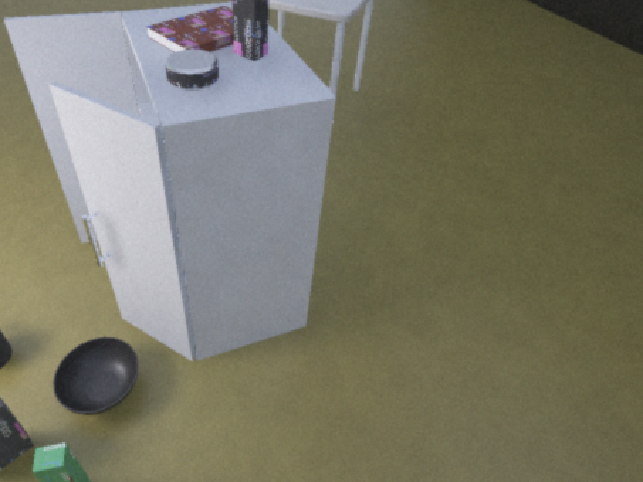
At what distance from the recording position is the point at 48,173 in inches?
59.78

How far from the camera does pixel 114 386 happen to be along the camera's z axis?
1.048 metres

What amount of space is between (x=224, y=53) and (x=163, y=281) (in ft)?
1.503

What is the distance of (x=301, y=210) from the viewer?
908 millimetres

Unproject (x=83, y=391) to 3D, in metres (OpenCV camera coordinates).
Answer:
(-0.524, 0.331, 1.030)

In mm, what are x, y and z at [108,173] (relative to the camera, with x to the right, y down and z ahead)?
(-368, -116, 786)

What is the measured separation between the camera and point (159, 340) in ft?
3.728

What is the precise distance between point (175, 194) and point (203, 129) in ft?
0.417

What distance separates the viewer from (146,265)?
36.52 inches

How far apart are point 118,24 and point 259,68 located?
38.1cm

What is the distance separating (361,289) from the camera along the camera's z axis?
1317 millimetres

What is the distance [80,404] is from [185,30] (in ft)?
2.639

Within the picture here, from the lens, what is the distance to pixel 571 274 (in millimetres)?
1439

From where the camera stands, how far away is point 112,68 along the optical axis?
100.3 centimetres

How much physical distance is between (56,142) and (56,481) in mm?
725

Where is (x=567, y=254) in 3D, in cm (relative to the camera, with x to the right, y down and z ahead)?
(73.5, 3.7, 149.5)

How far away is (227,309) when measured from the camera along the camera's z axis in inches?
40.52
